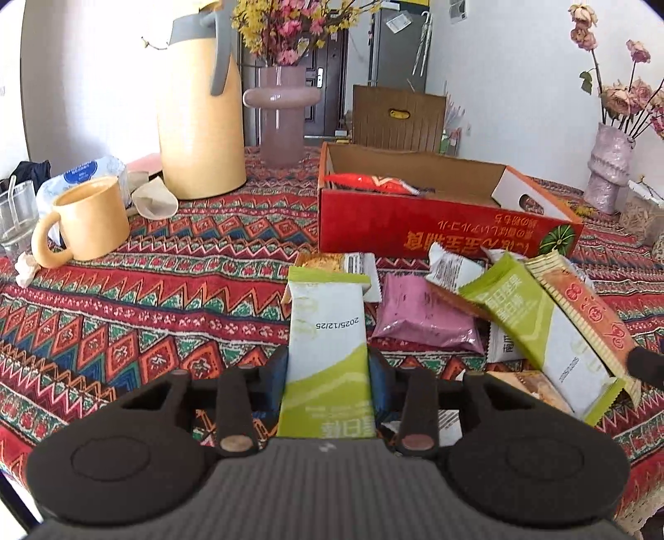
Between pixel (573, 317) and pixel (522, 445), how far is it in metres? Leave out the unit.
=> 0.210
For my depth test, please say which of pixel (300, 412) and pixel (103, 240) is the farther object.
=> pixel (103, 240)
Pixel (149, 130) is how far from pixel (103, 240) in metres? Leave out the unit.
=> 2.887
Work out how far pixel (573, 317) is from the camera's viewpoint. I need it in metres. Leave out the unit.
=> 0.191
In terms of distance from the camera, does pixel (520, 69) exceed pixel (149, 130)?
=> No
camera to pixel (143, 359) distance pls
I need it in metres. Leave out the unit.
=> 0.191
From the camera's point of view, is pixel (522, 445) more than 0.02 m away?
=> Yes
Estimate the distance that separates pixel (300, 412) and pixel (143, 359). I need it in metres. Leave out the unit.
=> 0.147
